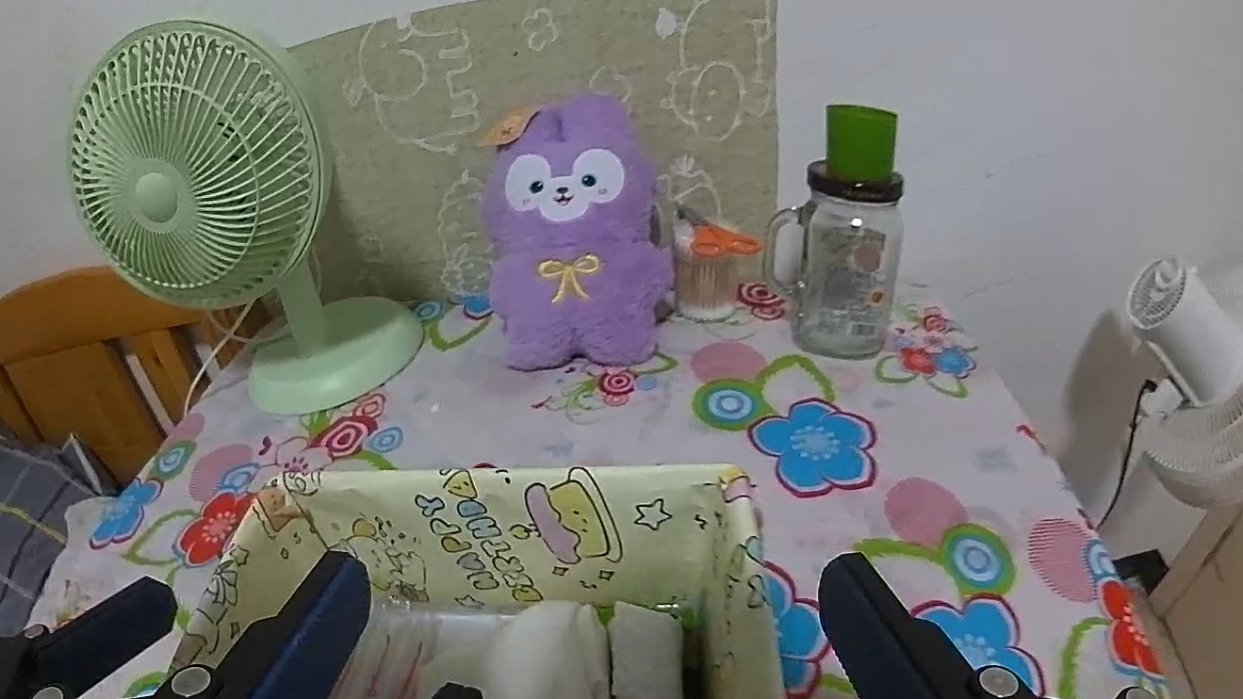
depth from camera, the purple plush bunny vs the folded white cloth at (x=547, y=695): farther
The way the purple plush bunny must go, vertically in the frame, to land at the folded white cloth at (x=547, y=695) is down.
